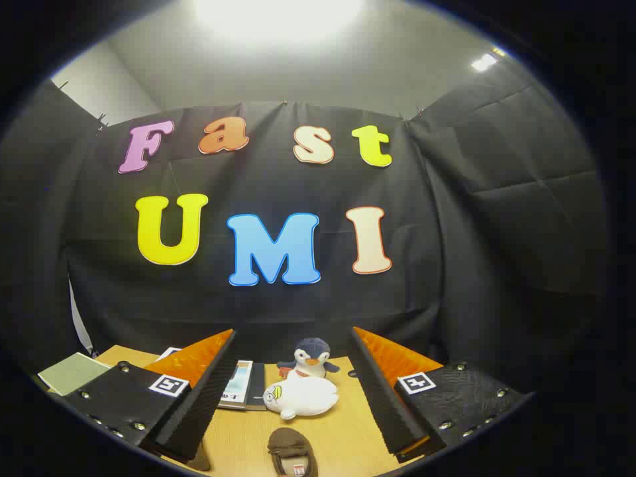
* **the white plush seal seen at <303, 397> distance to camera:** 37.1 cm
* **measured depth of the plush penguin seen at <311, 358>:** 47.5 cm
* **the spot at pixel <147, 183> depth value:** 70.7 cm
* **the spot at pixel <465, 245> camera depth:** 74.1 cm
